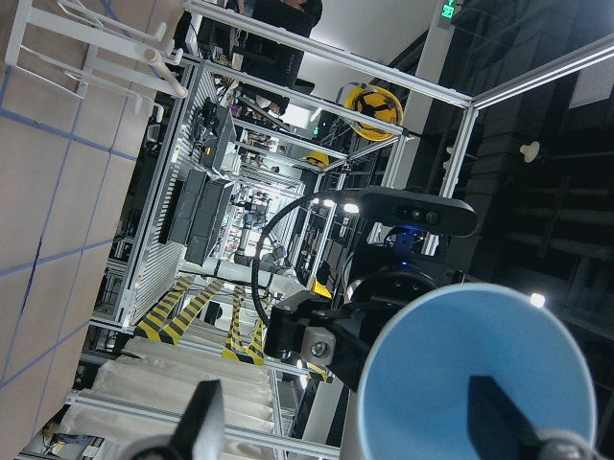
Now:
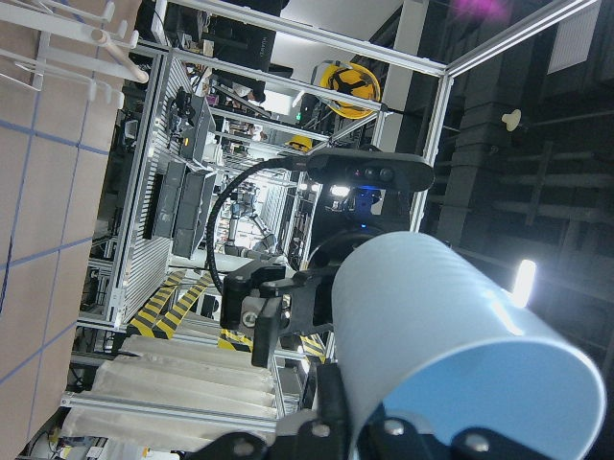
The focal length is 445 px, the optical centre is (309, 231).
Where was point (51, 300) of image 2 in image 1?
[69, 299]
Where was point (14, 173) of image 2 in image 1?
[51, 176]
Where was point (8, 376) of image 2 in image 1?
[22, 371]
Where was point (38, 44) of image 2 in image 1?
[86, 55]
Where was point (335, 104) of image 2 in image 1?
[357, 125]
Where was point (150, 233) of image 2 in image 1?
[165, 238]
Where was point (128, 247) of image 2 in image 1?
[143, 250]
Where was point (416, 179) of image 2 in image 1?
[461, 225]
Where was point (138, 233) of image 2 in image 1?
[154, 237]
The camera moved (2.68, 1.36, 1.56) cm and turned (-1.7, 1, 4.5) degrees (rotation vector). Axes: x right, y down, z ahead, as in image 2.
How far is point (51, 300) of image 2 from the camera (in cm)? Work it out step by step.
Match in image 1: (69, 299)
Lens distortion: small
Corrected for the turn = (69, 299) rotated by (1.7, -1, -4.5) degrees = (66, 305)
Shift in x = 66 - 51 = 15 px
Pixels from centre = 66 - 309 = -243 px
Depth = (focal length · move right - pixels from centre · move ahead) / shift = (445 · 2.68 - (-243) · 1.56) / 15 = (1192.6 - (-379.08)) / 15 = 1571.68 / 15 = 104.8 cm
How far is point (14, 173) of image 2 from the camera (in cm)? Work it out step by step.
Match in image 1: (51, 176)
Lens distortion: small
Corrected for the turn = (51, 176) rotated by (1.7, -1, -4.5) degrees = (35, 183)
Shift in x = 35 - 14 = 21 px
Pixels from centre = 35 - 309 = -274 px
Depth = (focal length · move right - pixels from centre · move ahead) / shift = (445 · 2.68 - (-274) · 1.56) / 21 = (1192.6 - (-427.44)) / 21 = 1620.04 / 21 = 77.1 cm
